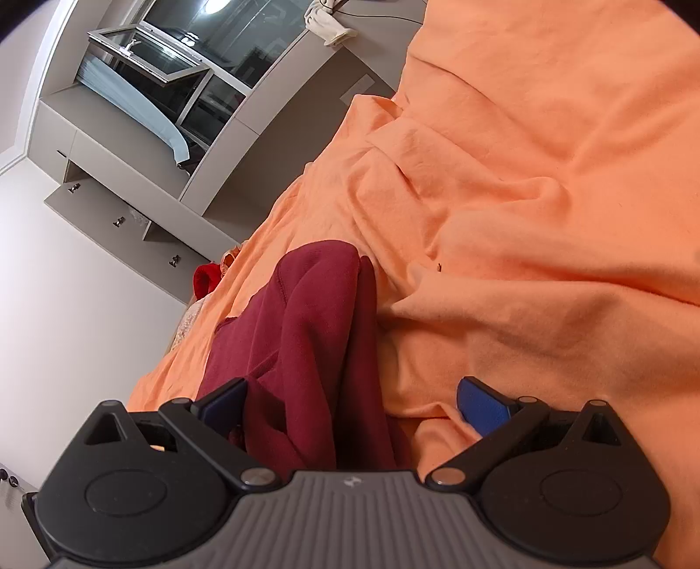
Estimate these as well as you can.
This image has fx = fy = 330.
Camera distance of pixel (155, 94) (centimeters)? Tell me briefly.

Somewhere near 176.6 centimetres.

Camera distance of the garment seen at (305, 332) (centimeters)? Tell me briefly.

Somewhere near 16.6 centimetres.

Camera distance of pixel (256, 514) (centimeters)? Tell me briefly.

Somewhere near 4.9 centimetres.

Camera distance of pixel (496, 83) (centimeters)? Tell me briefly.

Somewhere near 17.5 centimetres.

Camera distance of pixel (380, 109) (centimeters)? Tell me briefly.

Somewhere near 36.4 centimetres.

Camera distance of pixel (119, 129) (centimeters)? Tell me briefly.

Somewhere near 164.4 centimetres.

